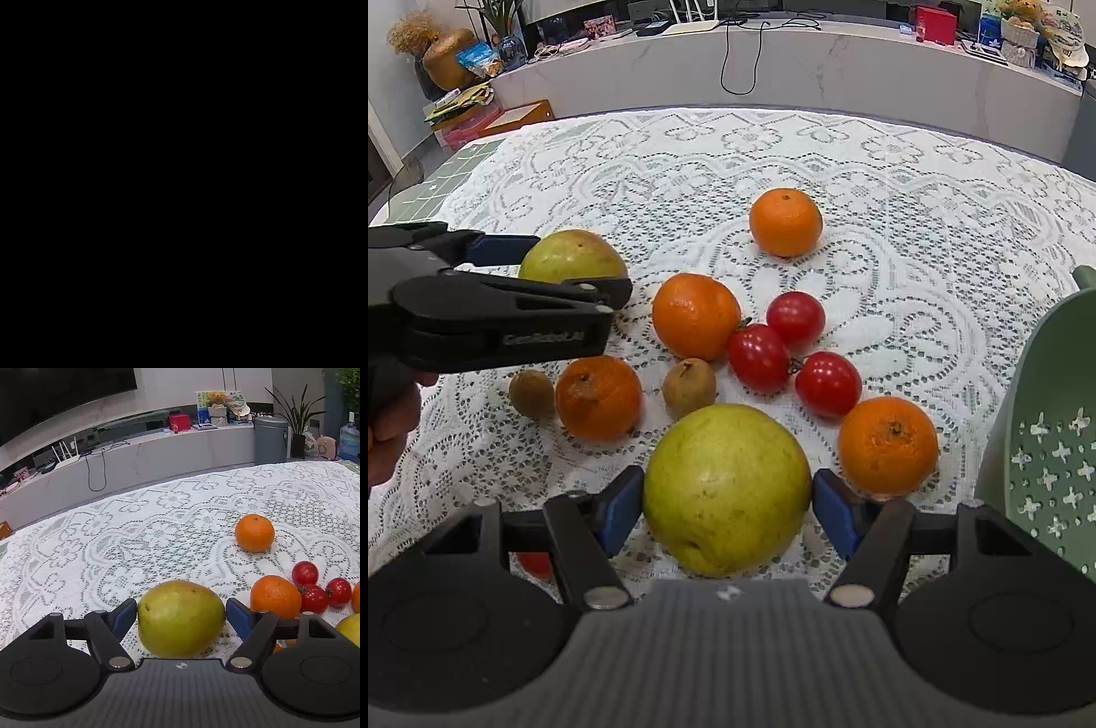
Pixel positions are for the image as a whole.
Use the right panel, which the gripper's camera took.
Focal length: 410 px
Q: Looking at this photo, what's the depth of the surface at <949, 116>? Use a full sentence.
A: Relative to the camera, the surface at <949, 116> sits at a depth of 109.4 cm.
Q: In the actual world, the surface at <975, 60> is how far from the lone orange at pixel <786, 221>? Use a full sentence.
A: In the real scene, the surface at <975, 60> and the lone orange at pixel <786, 221> are separated by 131.7 cm, point to point.
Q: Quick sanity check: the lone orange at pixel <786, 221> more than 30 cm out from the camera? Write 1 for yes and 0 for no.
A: 0
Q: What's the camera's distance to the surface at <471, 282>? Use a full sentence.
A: The surface at <471, 282> has a depth from the camera of 13.4 cm.
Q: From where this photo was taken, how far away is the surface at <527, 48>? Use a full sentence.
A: In this image, the depth of the surface at <527, 48> is roughly 139.9 cm.
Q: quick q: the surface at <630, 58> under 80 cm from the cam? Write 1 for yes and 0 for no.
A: 0
